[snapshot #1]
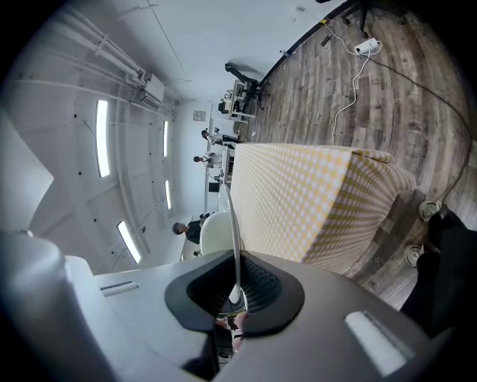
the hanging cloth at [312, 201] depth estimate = 0.6ft
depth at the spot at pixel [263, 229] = 1.3ft
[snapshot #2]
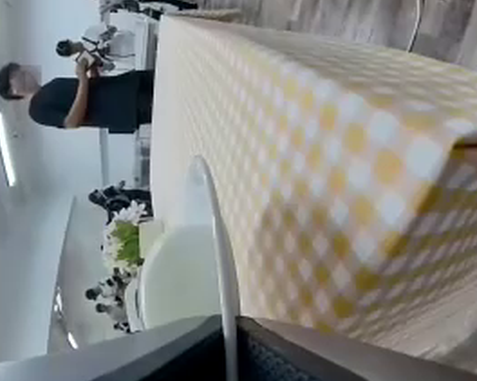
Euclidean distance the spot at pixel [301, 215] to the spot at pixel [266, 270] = 0.2ft
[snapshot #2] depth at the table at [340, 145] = 0.4ft
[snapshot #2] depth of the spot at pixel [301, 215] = 0.5ft
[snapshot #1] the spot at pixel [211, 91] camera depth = 9.9ft
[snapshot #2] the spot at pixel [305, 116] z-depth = 0.5ft
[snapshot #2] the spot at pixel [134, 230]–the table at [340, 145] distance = 2.6ft
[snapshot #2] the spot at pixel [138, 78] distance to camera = 5.5ft
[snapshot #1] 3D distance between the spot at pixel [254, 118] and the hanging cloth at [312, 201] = 11.6ft
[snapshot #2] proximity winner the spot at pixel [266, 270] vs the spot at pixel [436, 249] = the spot at pixel [436, 249]
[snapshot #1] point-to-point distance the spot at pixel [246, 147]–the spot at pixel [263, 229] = 1.8ft
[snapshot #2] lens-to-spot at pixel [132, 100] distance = 5.5ft
